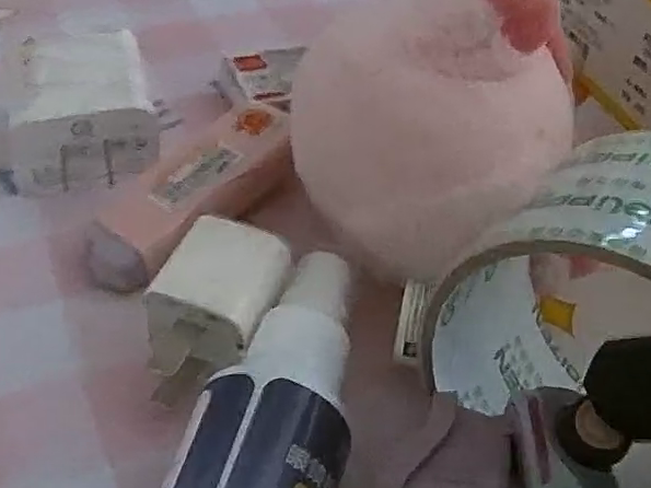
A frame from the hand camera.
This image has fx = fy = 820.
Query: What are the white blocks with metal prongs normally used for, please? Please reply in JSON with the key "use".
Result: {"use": "plugging into a wall outlet to charge or power electronic devices"}
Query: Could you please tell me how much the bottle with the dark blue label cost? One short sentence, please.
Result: I can't tell the bottle's price from this photo.
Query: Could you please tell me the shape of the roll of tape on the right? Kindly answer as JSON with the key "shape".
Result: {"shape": "ring"}
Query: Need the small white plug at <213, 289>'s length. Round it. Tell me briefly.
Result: It's about 4 centimeters long.
